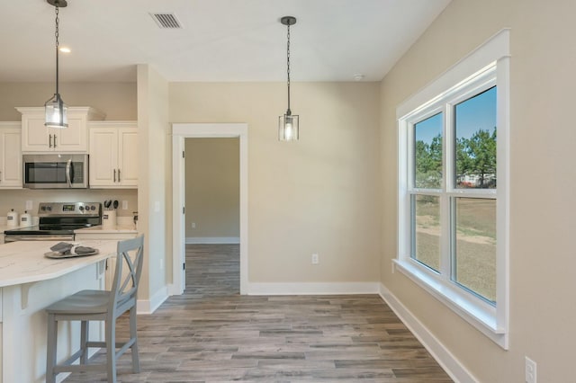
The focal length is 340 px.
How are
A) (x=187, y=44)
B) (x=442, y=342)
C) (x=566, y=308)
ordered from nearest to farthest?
(x=566, y=308) < (x=442, y=342) < (x=187, y=44)

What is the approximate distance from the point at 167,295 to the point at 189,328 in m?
1.14

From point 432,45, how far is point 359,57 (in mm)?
938

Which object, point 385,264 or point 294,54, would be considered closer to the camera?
point 294,54

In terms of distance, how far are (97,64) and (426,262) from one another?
408 centimetres

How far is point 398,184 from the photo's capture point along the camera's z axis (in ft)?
12.6

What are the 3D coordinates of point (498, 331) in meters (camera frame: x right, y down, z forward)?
(1.17, 0.78, 1.92)

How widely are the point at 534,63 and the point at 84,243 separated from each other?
3266 millimetres

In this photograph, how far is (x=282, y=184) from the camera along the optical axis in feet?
14.8

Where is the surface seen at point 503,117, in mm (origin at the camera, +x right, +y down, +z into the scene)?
(1209, -416, 1927)

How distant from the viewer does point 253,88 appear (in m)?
4.48

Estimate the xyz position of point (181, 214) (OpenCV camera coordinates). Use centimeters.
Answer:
(-140, 30, 451)

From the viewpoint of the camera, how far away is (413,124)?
3.69m

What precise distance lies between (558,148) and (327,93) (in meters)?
3.23

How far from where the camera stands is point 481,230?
7.54 ft

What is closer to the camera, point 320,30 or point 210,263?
point 320,30

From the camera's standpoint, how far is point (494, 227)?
214cm

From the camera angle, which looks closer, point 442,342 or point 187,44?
point 442,342

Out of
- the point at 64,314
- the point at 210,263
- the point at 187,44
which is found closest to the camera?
the point at 64,314

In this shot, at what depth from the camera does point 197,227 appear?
8.52 m

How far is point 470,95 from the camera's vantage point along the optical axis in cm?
242

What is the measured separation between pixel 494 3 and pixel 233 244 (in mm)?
7144

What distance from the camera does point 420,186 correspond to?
3.47 m
